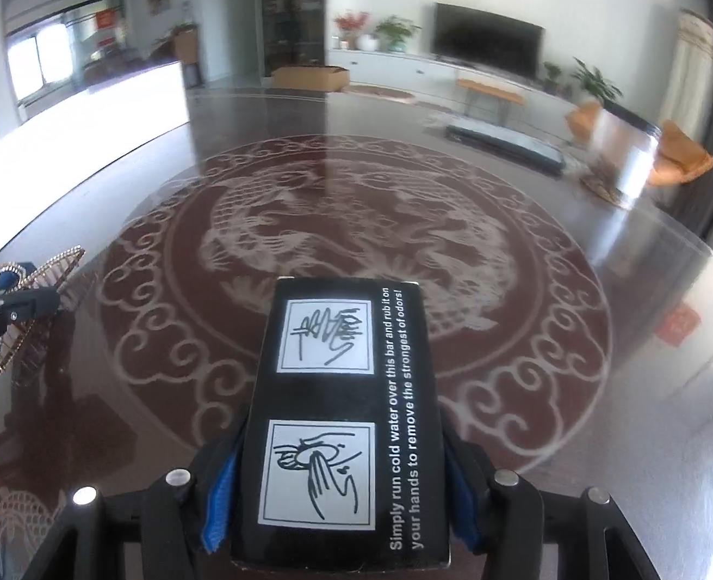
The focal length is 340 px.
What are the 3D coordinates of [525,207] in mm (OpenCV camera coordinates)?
(145, -74, 258)

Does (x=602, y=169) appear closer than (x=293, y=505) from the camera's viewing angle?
No

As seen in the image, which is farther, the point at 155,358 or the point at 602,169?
the point at 602,169

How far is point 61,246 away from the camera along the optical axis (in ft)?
0.662

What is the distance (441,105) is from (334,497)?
9.418ft

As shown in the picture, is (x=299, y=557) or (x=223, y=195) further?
(x=223, y=195)

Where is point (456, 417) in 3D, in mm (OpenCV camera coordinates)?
(42, 52, 127)

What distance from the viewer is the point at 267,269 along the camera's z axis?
18.3 centimetres

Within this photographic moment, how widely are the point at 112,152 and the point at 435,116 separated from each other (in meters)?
0.442

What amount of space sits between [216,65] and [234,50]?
335 millimetres

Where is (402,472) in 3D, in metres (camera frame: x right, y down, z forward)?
(0.013, 0.047, 0.078)

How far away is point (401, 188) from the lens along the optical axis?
25.8 centimetres

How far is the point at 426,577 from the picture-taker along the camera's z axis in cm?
8.1

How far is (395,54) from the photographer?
7.602 feet

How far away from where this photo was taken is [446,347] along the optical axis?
152mm

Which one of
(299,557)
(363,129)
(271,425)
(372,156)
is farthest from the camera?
(363,129)

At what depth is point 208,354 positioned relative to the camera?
142 millimetres

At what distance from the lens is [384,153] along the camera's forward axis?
1.019 ft

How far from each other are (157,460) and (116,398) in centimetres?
4.0

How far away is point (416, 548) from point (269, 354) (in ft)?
0.239

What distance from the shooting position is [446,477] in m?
0.079

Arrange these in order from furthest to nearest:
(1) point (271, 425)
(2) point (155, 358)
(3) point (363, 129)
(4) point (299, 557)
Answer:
(3) point (363, 129), (2) point (155, 358), (1) point (271, 425), (4) point (299, 557)

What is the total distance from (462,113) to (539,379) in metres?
2.736
